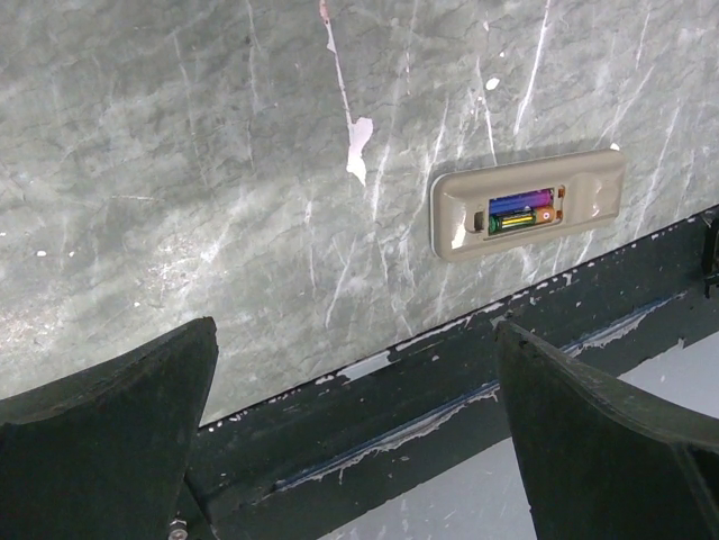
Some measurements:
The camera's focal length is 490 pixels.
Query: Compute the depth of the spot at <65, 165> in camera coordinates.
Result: Depth: 8.0 inches.
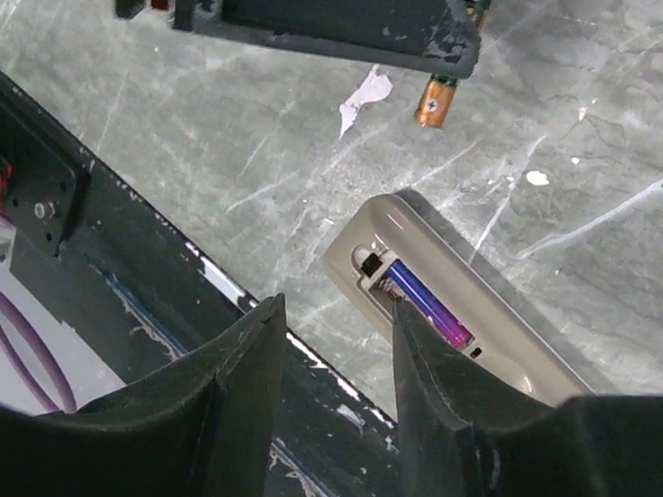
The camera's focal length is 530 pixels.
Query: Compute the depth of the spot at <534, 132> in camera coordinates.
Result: Depth: 7.8 inches.
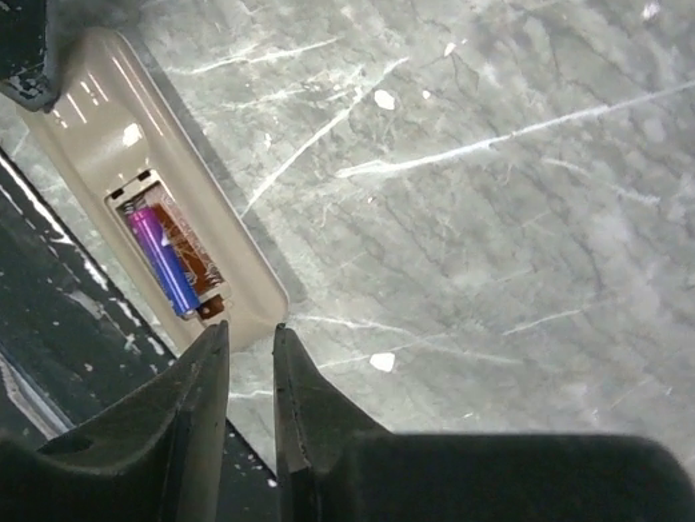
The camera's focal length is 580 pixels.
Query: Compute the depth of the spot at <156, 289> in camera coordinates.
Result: Depth: 8.5 inches.
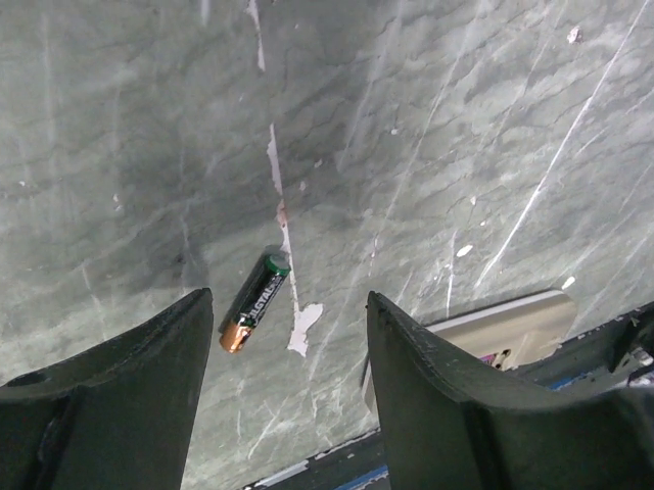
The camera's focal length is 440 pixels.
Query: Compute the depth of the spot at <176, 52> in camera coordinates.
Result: Depth: 4.3 inches.
